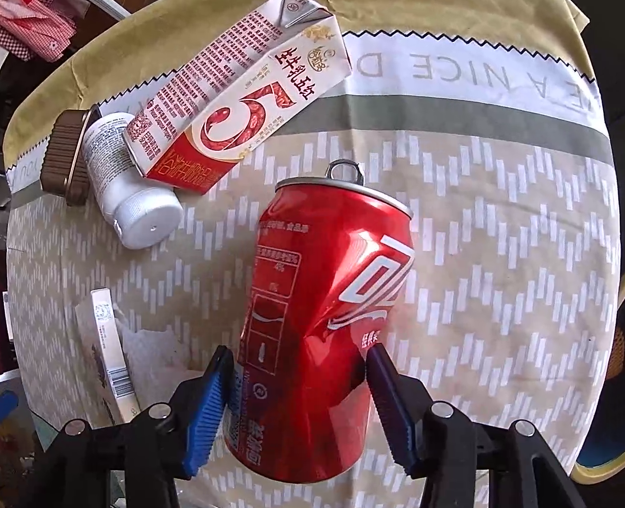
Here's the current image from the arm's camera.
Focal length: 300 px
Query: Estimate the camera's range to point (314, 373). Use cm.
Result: ~9.0 centimeters
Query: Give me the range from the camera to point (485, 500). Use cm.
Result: ~12.4 centimeters
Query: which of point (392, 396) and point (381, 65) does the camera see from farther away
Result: point (381, 65)
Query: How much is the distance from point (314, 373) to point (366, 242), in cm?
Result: ~4.4 centimeters
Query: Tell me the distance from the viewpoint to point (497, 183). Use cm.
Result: ~13.4 centimeters
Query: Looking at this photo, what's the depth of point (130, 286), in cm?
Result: ~17.9 centimeters
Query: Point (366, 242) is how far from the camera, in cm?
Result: ~9.2 centimeters
